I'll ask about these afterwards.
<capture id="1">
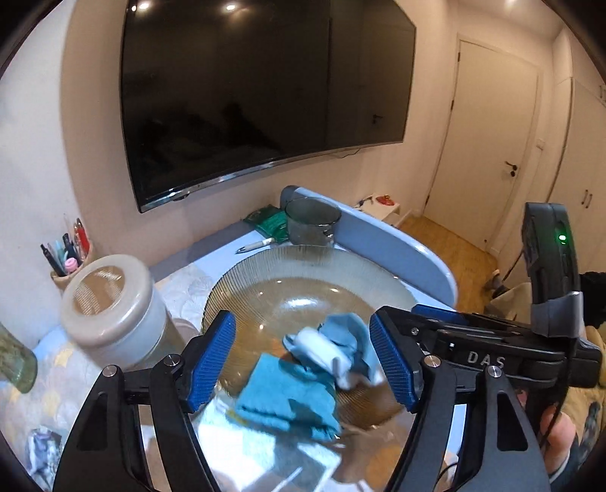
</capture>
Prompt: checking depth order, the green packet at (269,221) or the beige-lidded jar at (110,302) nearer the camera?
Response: The beige-lidded jar.

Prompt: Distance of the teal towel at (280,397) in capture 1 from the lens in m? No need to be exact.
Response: Approx. 0.16 m.

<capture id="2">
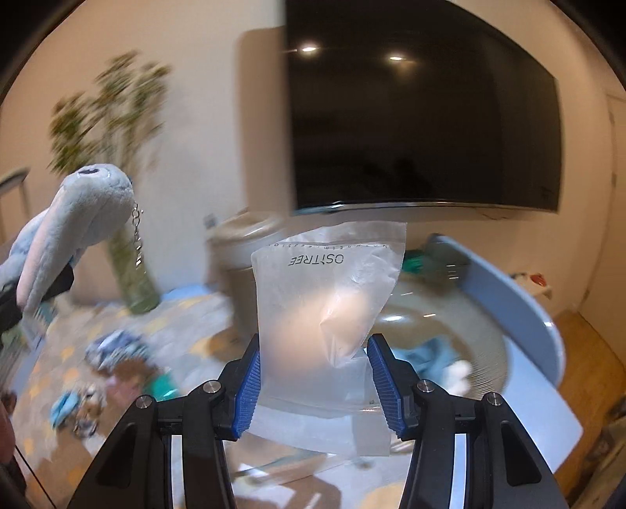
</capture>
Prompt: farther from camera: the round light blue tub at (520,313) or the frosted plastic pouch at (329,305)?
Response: The round light blue tub.

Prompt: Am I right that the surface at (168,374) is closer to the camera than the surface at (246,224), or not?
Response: No.

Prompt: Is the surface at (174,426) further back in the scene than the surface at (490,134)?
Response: No.

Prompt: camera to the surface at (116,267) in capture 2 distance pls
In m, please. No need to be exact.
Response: Approx. 0.39 m.

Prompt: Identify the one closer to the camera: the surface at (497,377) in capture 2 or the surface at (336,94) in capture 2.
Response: The surface at (497,377) in capture 2.

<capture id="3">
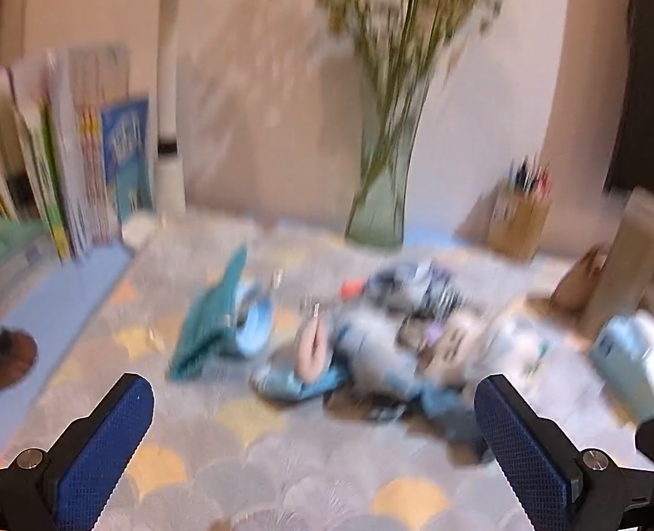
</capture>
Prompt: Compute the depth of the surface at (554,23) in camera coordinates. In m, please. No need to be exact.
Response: Approx. 0.45 m.

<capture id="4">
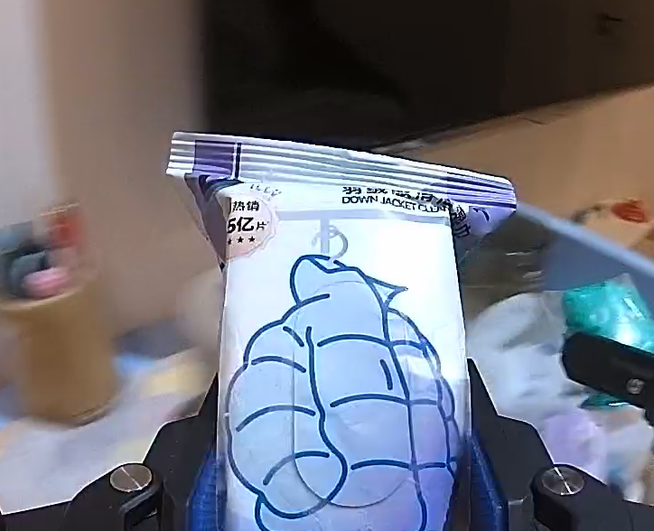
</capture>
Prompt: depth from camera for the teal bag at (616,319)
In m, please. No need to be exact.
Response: Approx. 0.18 m.

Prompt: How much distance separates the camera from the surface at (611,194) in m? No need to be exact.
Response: Approx. 1.19 m.

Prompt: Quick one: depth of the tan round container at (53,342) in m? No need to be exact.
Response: Approx. 0.35 m.

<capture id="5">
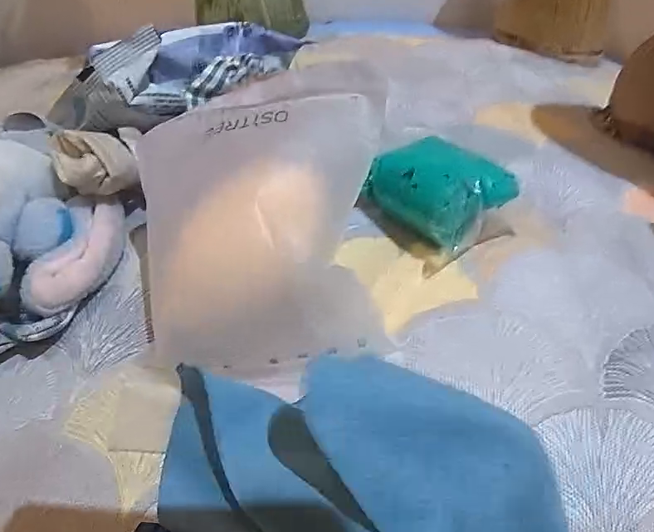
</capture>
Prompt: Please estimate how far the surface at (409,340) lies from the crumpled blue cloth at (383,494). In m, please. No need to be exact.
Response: Approx. 0.08 m.

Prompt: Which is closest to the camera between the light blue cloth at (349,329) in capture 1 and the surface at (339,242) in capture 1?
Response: The light blue cloth at (349,329) in capture 1.

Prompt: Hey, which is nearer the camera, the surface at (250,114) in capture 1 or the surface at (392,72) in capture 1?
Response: The surface at (250,114) in capture 1.

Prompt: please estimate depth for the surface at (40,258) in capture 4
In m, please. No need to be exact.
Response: Approx. 0.36 m.

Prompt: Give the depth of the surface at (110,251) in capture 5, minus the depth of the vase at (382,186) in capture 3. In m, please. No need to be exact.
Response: -0.36 m.

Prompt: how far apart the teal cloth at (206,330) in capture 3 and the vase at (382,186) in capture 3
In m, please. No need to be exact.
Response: Approx. 0.35 m.

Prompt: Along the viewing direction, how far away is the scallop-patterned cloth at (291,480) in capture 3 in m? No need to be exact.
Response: Approx. 0.25 m.

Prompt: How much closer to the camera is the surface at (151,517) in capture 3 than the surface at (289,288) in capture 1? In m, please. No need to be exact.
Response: 0.15 m.

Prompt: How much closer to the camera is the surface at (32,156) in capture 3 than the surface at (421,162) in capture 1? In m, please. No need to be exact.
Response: 1.21 m.

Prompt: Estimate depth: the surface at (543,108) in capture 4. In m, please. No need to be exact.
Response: Approx. 0.62 m.

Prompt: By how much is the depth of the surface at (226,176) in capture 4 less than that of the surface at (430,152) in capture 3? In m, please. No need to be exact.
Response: 0.47 m.

